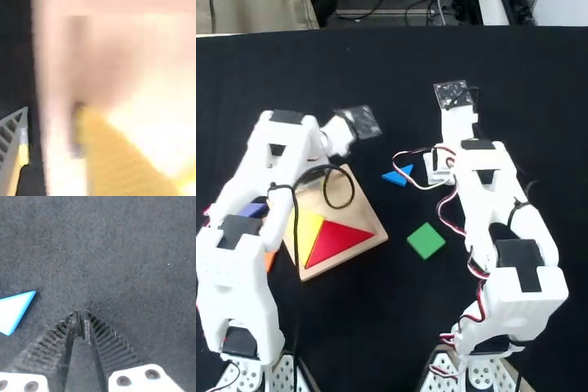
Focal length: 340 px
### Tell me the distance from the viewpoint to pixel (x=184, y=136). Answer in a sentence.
From the lens, pixel (x=184, y=136) is about 140 mm away.

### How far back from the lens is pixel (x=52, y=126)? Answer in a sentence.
In this image, the depth of pixel (x=52, y=126) is roughly 137 mm.

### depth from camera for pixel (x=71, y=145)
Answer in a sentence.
From the look of it, pixel (x=71, y=145) is 141 mm from the camera.

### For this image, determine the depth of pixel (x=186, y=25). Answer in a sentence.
Seen from the camera, pixel (x=186, y=25) lies at a depth of 126 mm.

